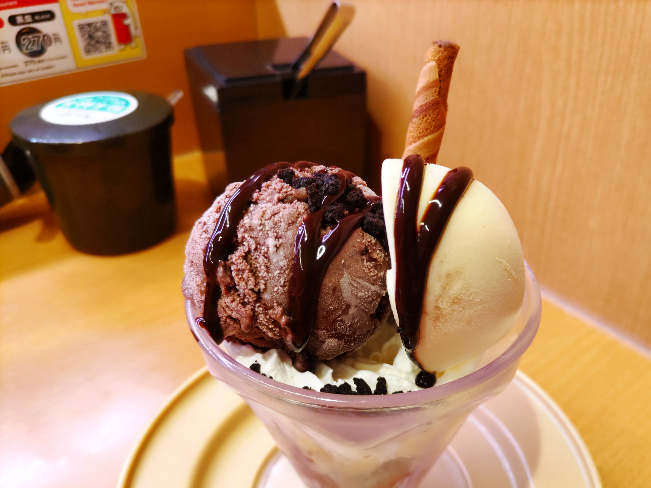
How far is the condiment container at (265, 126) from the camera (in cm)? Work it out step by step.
Edge pixels: (195, 117), (366, 117)
Physical size ≈ 10.7 cm
Size in the image = 366 − 195 = 171 px
Focal length ≈ 560 px
Distance from the camera = focal length × physical size / size in the image = 560 × 10.7 / 171 = 35.0 cm
